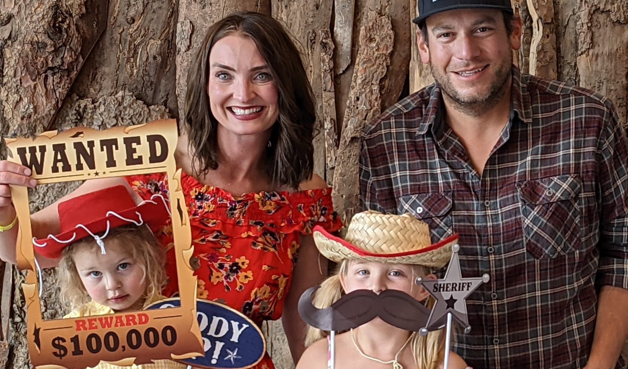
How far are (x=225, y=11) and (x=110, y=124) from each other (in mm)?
666

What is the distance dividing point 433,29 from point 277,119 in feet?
1.78

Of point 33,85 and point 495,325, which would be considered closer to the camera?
point 495,325

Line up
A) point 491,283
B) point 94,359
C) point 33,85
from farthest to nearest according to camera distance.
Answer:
point 33,85, point 491,283, point 94,359

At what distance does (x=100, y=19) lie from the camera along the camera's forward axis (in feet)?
10.3

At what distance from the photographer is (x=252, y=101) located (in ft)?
6.91

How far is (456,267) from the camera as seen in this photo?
178cm

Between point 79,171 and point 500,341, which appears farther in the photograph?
point 500,341

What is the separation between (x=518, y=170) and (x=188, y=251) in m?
1.03

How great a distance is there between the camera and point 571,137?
2.28m

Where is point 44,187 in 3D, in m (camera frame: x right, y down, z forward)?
(-1.10, 0.01, 3.16)

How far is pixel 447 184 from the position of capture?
7.54 feet

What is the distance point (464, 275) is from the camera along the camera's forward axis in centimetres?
228

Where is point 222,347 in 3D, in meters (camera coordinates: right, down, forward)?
(-0.23, 0.40, 1.93)

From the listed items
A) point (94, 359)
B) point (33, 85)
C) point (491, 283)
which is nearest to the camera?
point (94, 359)

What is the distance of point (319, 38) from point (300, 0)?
0.19 meters

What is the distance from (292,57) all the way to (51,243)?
2.72 feet

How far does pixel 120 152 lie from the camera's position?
1.81 metres

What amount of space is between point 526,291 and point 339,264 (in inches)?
24.0

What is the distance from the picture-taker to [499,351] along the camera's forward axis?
89.3 inches

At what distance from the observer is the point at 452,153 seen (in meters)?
2.32

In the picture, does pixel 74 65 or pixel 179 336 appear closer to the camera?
pixel 179 336

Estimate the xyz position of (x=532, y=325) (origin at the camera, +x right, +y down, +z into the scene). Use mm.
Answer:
(638, 413, 2269)
